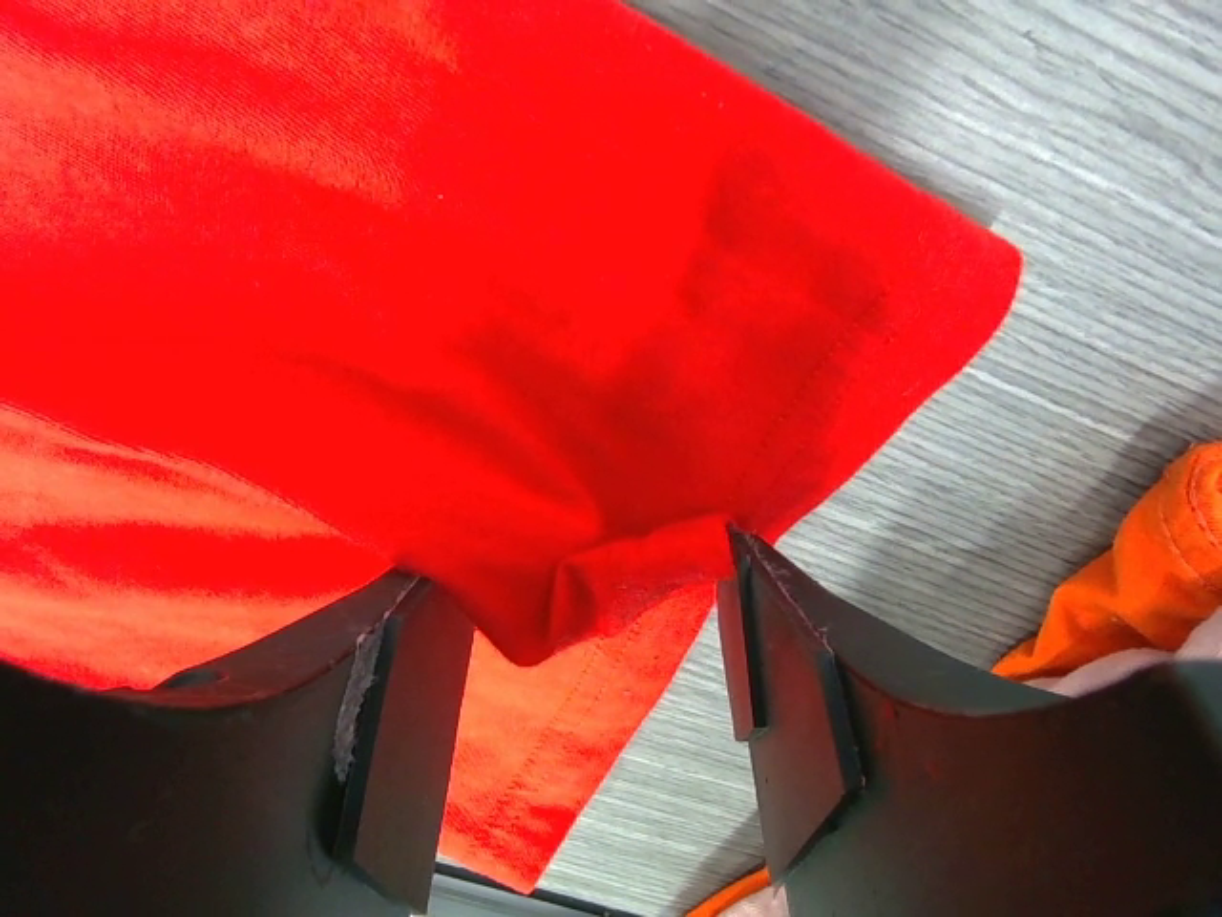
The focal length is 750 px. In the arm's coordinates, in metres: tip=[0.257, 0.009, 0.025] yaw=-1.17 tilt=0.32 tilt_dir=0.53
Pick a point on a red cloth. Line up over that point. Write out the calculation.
Red cloth: pixel (493, 285)
Spot straight below the gripper: (599, 547)
Offset right in the image ≈ -0.019 m
Offset up in the image ≈ 0.052 m
Image right, in the arm's axes = (cos(yaw), sin(yaw)) = (cos(-1.17), sin(-1.17)) = (0.390, -0.921)
Image up, in the arm's axes = (-sin(yaw), cos(yaw)) = (0.921, 0.390)
Move = offset right × image right + offset up × image up = -0.019 × (0.390, -0.921) + 0.052 × (0.921, 0.390) = (0.040, 0.038) m
Goal = tip + move = (0.257, 0.009) + (0.040, 0.038) = (0.297, 0.047) m
Distance to move = √(0.040² + 0.038²) = 0.055 m
Lined up already (within 0.02 m)? 0.055 ≥ 0.02, so no
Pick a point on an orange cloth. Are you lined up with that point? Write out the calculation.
Orange cloth: pixel (1142, 593)
Spot straight below the gripper: (599, 547)
Offset right in the image ≈ 0.105 m
Offset up in the image ≈ -0.002 m
Image right, in the arm's axes = (cos(yaw), sin(yaw)) = (cos(-1.17), sin(-1.17)) = (0.390, -0.921)
Image up, in the arm's axes = (-sin(yaw), cos(yaw)) = (0.921, 0.390)
Move = offset right × image right + offset up × image up = 0.105 × (0.390, -0.921) + (-0.002) × (0.921, 0.390) = (0.039, -0.097) m
Goal = tip + move = (0.257, 0.009) + (0.039, -0.097) = (0.296, -0.088) m
Distance to move = √(0.039² + (-0.097)²) = 0.105 m
Lined up (within 0.02 m)? 0.105 ≥ 0.02, so no
